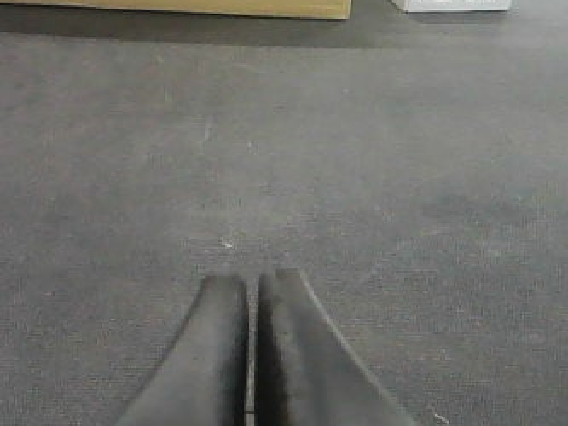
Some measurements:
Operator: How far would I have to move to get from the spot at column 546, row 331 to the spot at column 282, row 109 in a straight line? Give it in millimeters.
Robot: 334 millimeters.
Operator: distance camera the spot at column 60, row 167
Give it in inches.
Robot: 23.1 inches.
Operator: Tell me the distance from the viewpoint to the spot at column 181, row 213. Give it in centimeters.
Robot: 53.3 centimeters.
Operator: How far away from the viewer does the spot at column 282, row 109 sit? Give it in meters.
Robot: 0.710 meters.
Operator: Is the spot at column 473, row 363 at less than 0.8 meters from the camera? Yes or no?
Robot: Yes.
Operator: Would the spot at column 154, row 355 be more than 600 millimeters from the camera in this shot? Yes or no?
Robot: No.
